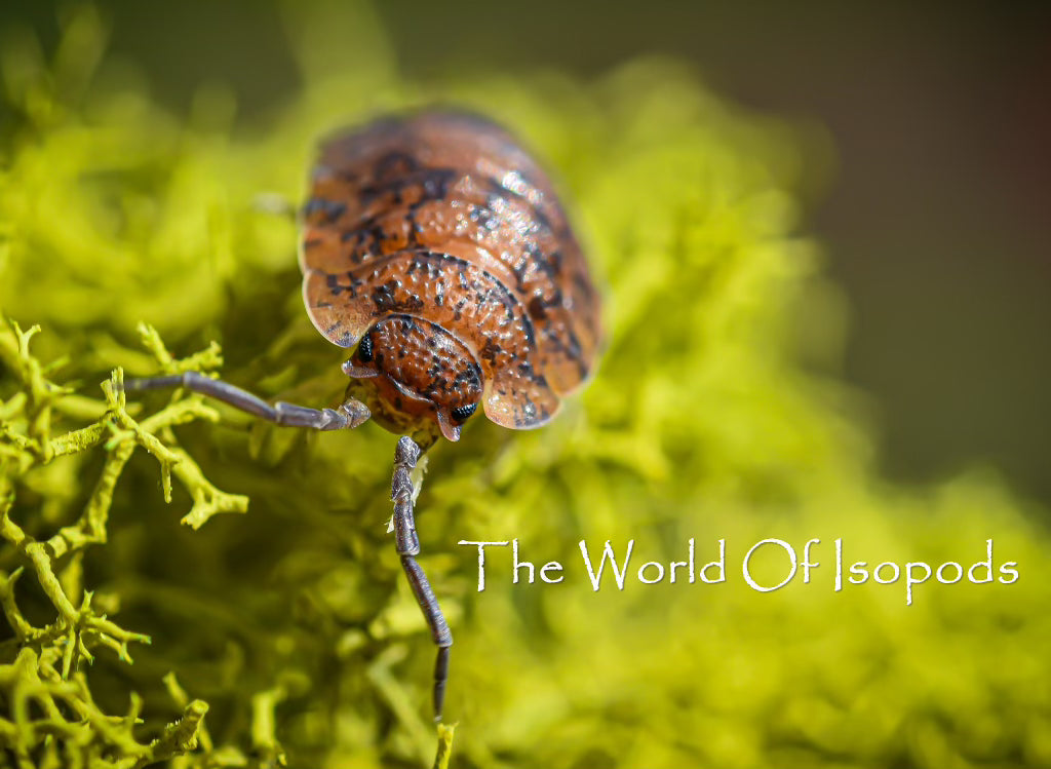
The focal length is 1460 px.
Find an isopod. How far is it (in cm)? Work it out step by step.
Position in the image: (433, 300)
Endpoints: (437, 717), (445, 115)
Size in pixels = sqrt((445 - 437)^2 + (717 - 115)^2) = 602 px
Actual size: about 1.3 cm
Distance = focal length * actual size / size in pixels = 1460 * 1.3 / 602 = 3.2 cm
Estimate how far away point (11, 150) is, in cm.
3.5
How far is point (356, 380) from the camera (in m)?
0.030
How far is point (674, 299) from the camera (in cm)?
4.1
